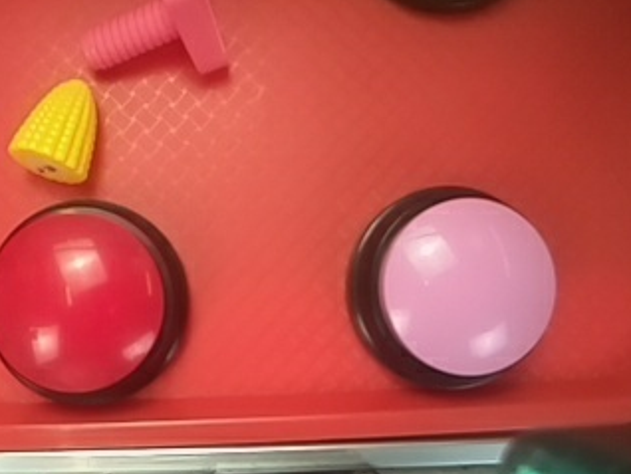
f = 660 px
Query: Roughly how long would you say the small yellow toy corn cob at pixel <56, 133> is?
Result: 42mm
Query: I'm curious how wide the small yellow toy corn cob at pixel <56, 133> is.
Result: 30mm
Query: How much jaw opening does the red button at pixel <82, 298> require?
Result: 81mm
Query: Of the red button at pixel <82, 298> and the red tray at pixel <252, 56>, which one is farther from the camera?
Result: The red tray
Query: Find the distance between the pink button at pixel <457, 288> and the red button at pixel <82, 298>.
Result: 148mm
